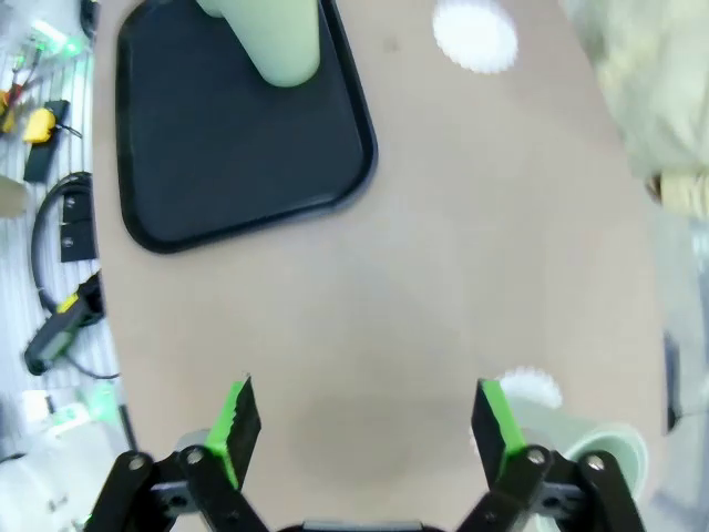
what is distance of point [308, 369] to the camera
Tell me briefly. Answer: 368 mm or so.
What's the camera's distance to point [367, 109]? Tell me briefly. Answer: About 357 mm from the camera.
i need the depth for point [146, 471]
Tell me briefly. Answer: About 94 mm from the camera.
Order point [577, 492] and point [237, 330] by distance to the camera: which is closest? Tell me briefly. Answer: Point [577, 492] is nearer the lens.
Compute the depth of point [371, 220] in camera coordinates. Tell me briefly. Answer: The camera is 370 mm from point [371, 220].
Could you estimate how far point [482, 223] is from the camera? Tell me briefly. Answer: That's 369 mm.
